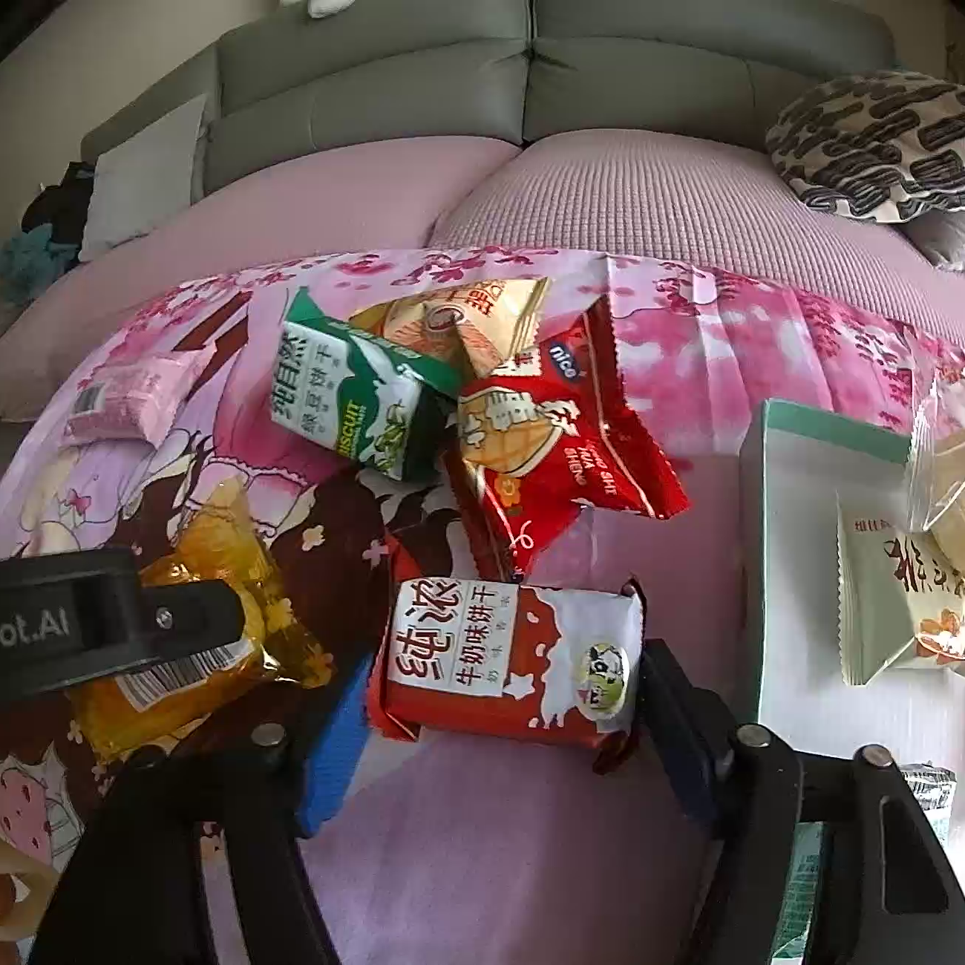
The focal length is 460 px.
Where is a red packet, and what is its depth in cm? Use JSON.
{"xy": [540, 665], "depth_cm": 10.5}
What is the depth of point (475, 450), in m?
0.118
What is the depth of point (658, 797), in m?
0.104
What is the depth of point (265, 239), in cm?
37.1
